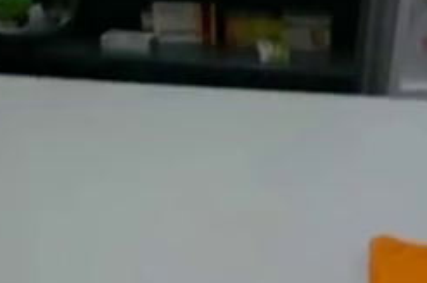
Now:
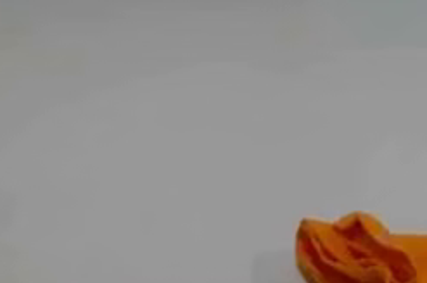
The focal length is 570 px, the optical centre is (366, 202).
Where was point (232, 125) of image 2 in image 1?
[324, 280]
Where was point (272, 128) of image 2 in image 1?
[360, 282]
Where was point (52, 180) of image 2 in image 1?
out of view
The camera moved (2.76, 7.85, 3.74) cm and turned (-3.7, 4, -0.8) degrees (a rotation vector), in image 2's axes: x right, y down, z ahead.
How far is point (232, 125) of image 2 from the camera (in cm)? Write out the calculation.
Match in image 1: (324, 280)
Lens distortion: small
Corrected for the turn = (324, 280) rotated by (3.7, -4, 0.8) degrees = (283, 242)
Disparity in y = 242 - 125 = 117 px
Pixels from centre = 242 - 202 = 40 px
Depth = (focal length * move down - pixels from centre * move ahead) / disparity = (570 * 7.85 - 40 * 3.74) / 117 = (4474.5 - 149.6) / 117 = 4324.9 / 117 = 37.0 cm
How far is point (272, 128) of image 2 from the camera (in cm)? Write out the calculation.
Match in image 1: (360, 282)
Lens distortion: small
Corrected for the turn = (360, 282) rotated by (3.7, -4, 0.8) degrees = (319, 245)
Disparity in y = 245 - 128 = 117 px
Pixels from centre = 245 - 202 = 43 px
Depth = (focal length * move down - pixels from centre * move ahead) / disparity = (570 * 7.85 - 43 * 3.74) / 117 = (4474.5 - 160.82) / 117 = 4313.68 / 117 = 36.9 cm
